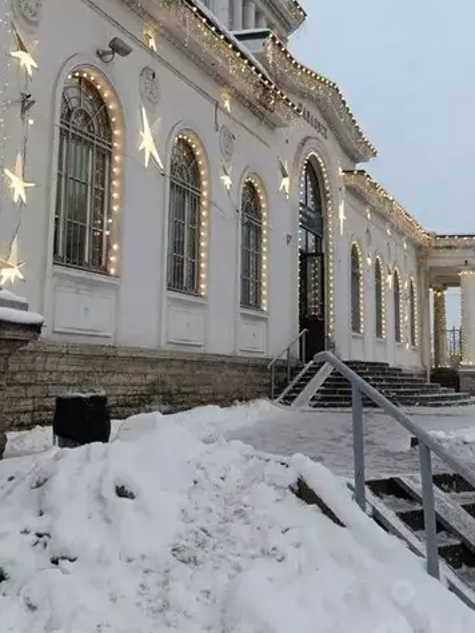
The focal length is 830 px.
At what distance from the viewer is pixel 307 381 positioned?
15942 mm

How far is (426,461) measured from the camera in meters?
4.97

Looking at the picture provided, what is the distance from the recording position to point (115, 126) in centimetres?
1095

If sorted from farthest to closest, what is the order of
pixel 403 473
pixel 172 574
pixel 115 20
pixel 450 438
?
pixel 115 20 → pixel 450 438 → pixel 403 473 → pixel 172 574

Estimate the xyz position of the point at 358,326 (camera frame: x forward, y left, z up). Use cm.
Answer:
(2256, -330, -27)

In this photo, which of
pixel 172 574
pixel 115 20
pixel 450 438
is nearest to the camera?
pixel 172 574

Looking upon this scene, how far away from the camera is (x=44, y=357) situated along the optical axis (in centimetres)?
933

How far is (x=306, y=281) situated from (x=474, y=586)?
48.2 feet

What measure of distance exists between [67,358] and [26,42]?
3.59 metres

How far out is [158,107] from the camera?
11.8 m

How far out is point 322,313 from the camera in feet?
63.2

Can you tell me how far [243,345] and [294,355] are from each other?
2.35 meters

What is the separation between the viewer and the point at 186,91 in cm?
1272

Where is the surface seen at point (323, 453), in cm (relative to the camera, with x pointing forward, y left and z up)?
(790, -82, -128)

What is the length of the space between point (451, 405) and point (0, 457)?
14015mm

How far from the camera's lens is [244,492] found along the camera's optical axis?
5134mm

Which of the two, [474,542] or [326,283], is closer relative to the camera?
[474,542]

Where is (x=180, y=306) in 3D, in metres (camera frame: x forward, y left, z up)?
(12.47, 0.84, 0.16)

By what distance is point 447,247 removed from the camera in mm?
31250

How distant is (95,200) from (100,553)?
6.99 meters

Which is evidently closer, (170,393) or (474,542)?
(474,542)

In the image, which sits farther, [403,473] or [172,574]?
[403,473]

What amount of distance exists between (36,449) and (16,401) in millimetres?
1476
